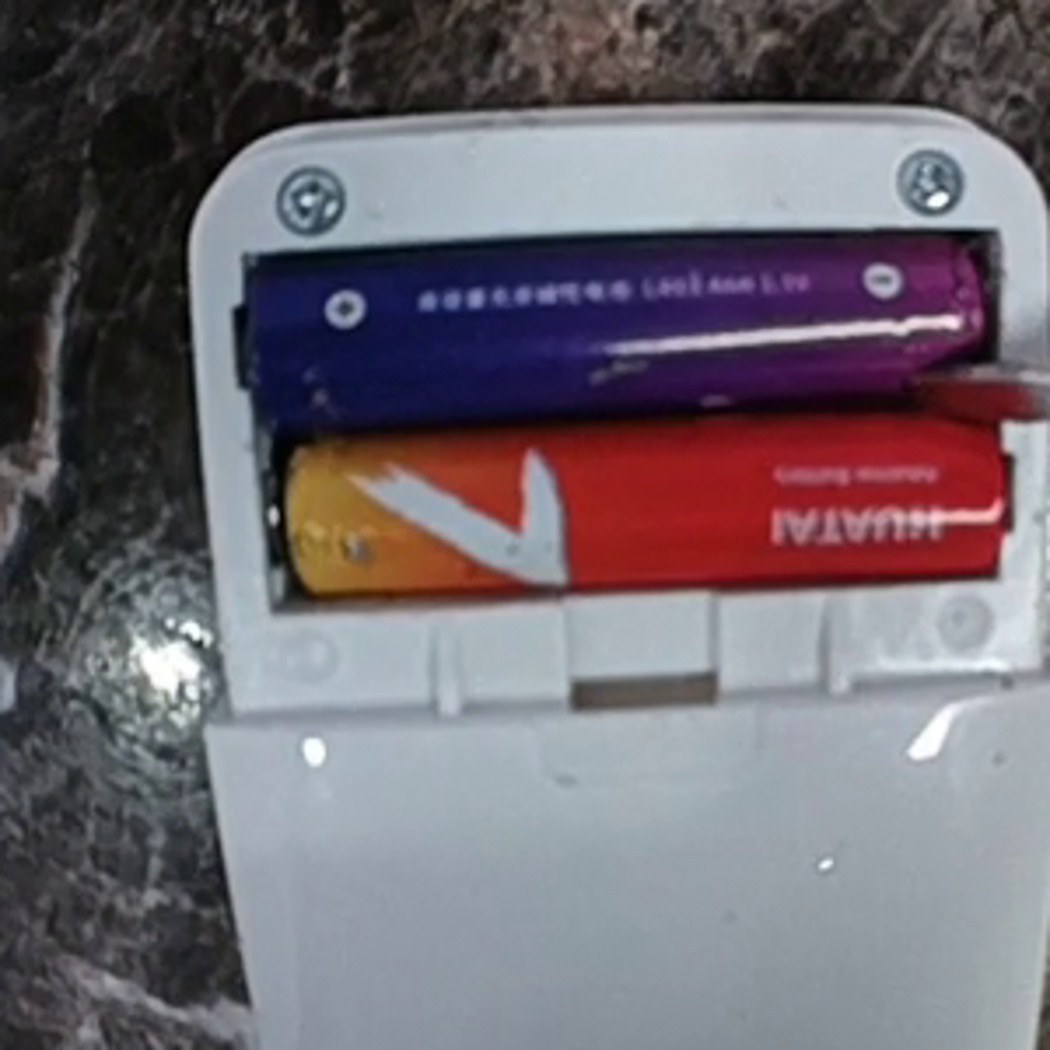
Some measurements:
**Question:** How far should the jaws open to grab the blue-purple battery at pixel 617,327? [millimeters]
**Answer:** 10

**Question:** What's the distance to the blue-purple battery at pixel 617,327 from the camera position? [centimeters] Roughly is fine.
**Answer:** 7

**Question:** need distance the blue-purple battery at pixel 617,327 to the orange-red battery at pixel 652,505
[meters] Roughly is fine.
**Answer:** 0.01

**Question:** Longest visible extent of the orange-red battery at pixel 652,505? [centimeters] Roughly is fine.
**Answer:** 4

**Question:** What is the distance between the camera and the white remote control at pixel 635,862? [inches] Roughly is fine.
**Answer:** 3

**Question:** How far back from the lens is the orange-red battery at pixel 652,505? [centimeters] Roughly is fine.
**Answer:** 7

